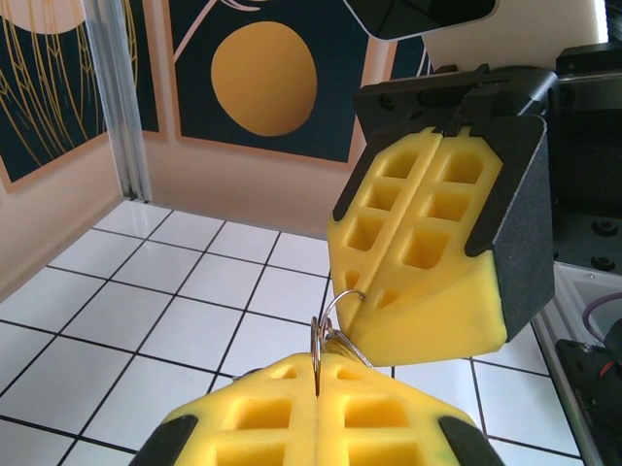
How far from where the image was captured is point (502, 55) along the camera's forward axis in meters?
0.123

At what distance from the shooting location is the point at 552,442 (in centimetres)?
41.0

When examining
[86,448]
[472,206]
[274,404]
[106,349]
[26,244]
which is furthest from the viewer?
[26,244]

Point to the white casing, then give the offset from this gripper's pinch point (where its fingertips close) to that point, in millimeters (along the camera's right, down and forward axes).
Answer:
[515, 34], offset (61, -95, 21)

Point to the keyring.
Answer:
(335, 303)

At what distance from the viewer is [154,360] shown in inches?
17.38

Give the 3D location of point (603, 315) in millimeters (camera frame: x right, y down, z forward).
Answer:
(456, 124, 590)

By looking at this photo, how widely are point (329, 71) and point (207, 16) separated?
0.204 meters

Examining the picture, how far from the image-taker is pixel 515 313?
0.333 feet

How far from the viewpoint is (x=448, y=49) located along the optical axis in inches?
5.25

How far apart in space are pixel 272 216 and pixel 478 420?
48.8cm

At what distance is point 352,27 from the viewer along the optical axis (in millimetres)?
557

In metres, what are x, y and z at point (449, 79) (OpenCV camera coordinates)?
(0.046, -0.052, 0.126)

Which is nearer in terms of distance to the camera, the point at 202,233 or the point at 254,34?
the point at 254,34

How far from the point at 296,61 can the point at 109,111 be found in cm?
33.9

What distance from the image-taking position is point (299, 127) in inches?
25.78

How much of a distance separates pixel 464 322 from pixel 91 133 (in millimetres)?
706

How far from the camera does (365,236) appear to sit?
115mm

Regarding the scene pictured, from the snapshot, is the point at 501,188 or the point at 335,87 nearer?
the point at 501,188
